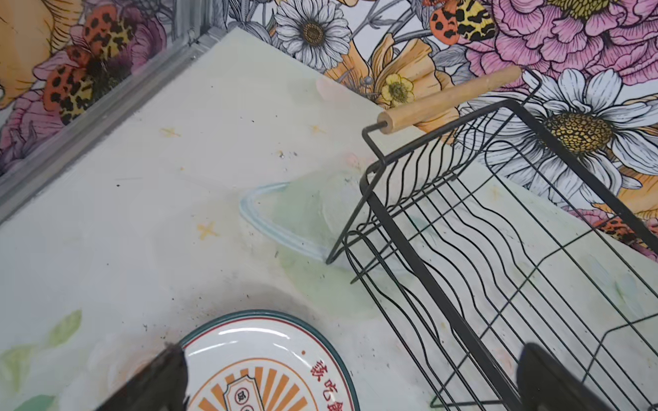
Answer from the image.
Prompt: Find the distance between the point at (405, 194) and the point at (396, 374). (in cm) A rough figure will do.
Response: ~23 cm

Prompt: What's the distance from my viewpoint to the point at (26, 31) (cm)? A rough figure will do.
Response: ~33 cm

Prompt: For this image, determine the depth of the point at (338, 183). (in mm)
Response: ~472 mm

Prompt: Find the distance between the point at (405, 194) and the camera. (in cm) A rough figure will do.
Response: ~50 cm

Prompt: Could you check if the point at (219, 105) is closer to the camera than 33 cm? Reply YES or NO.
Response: NO

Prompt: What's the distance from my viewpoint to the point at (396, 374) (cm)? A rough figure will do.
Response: ~37 cm

